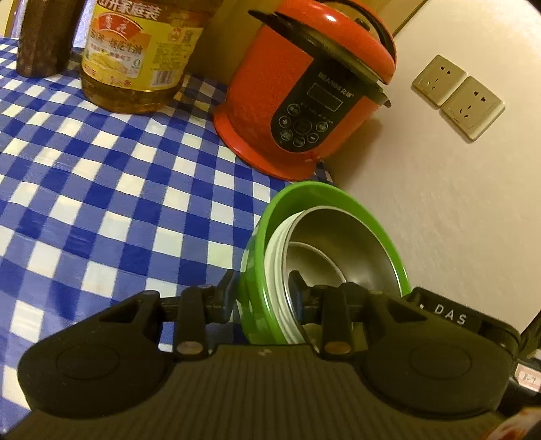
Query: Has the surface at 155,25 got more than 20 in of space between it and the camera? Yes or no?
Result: No
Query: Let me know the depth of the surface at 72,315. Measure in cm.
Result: 14.1 cm
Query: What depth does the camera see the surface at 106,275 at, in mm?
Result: 178 mm
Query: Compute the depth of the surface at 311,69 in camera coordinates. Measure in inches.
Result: 10.0 in
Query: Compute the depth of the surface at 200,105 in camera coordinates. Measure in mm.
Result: 407 mm
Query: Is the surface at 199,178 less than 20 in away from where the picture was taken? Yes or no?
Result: Yes
